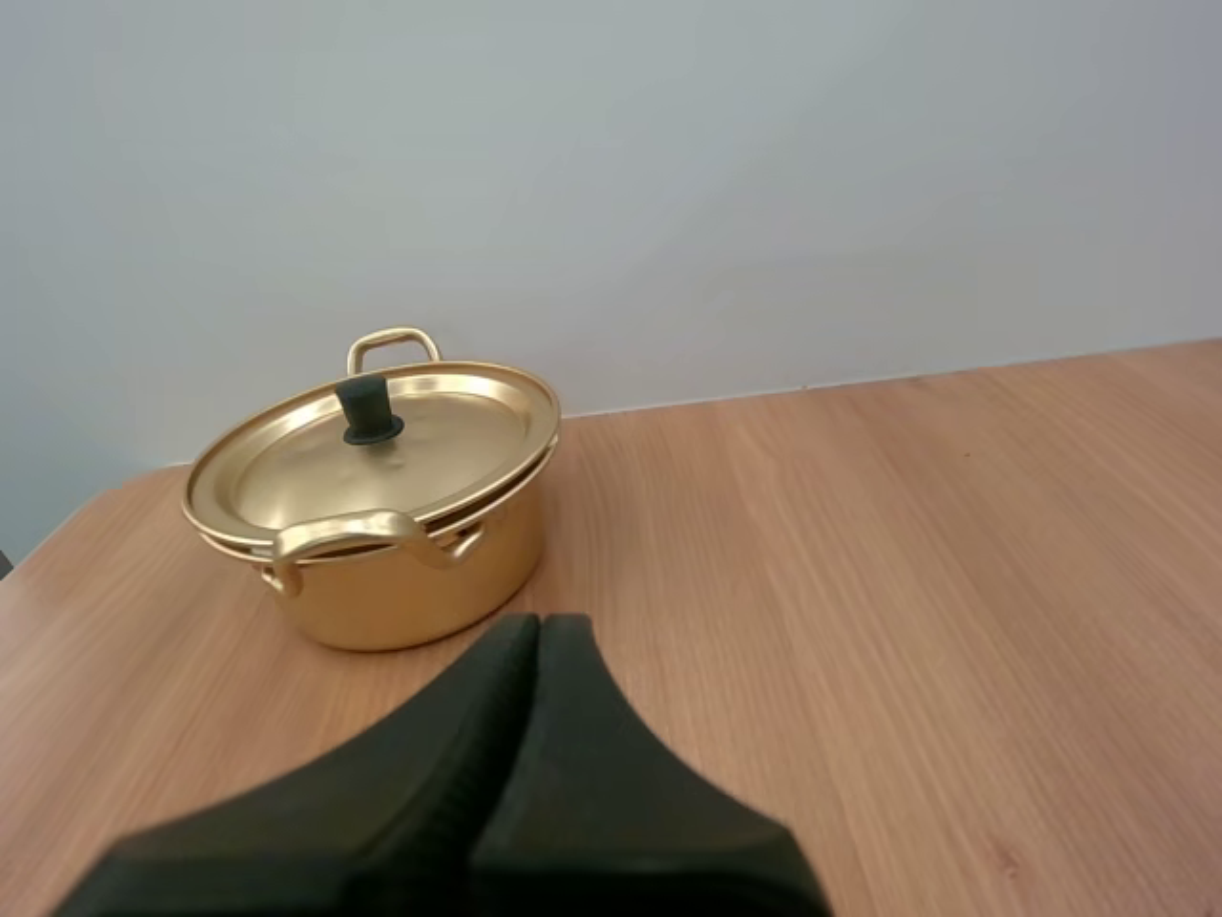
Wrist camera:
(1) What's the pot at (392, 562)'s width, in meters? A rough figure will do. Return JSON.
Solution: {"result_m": 0.15}
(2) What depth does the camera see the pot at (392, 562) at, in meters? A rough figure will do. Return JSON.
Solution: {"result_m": 0.29}
